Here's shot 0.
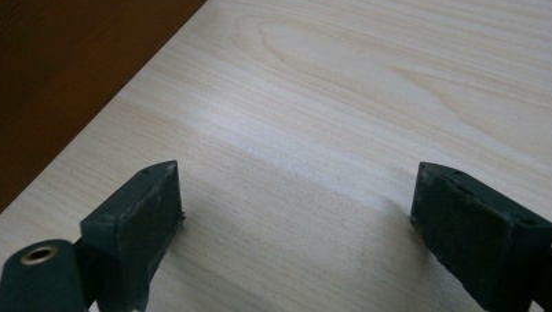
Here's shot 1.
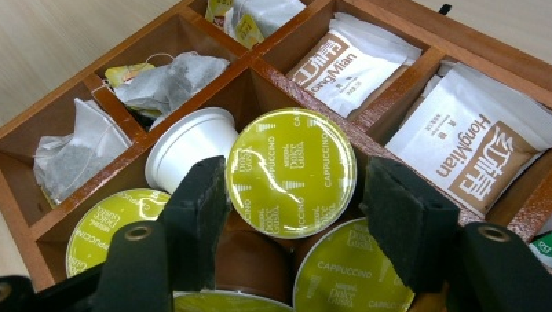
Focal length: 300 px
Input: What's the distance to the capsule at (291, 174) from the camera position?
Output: 0.119 m
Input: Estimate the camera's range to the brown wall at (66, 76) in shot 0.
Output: 0.105 m
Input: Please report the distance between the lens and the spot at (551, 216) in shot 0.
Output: 0.104 m
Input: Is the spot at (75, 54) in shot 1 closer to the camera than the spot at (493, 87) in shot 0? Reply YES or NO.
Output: NO
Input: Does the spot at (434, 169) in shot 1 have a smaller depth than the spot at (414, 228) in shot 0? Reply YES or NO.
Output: NO
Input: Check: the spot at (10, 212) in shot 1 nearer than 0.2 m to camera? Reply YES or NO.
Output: YES
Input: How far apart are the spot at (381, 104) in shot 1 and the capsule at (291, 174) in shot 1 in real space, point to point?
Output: 0.048 m
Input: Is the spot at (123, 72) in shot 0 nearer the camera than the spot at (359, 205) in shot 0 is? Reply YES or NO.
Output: NO
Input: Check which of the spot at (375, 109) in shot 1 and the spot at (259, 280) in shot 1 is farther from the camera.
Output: the spot at (375, 109) in shot 1
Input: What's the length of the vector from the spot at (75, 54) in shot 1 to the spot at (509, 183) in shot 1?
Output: 0.300 m
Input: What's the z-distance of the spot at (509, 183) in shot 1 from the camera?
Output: 0.122 m
